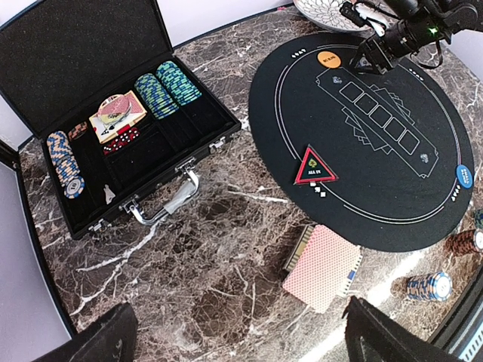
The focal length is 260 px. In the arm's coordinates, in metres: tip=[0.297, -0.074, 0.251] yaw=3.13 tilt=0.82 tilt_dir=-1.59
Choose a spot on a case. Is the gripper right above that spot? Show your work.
Case: pixel (71, 54)
Spot straight below the gripper: (238, 297)
Error right in the image ≈ -0.262 m
Error up in the image ≈ 0.330 m
Image right, in the arm's axes = (cos(yaw), sin(yaw)) = (cos(3.13), sin(3.13)) = (-1.000, 0.012)
Image up, in the arm's axes = (-sin(yaw), cos(yaw)) = (-0.012, -1.000)
Move = error right × image right + error up × image up = -0.262 × (-1.000, 0.012) + 0.330 × (-0.012, -1.000) = (0.258, -0.333) m
Goal = tip + move = (0.297, -0.074) + (0.258, -0.333) = (0.555, -0.407) m
Distance to move = √(0.258² + (-0.333)²) = 0.421 m
Lined up (within 0.02 m)? 0.421 ≥ 0.02, so no
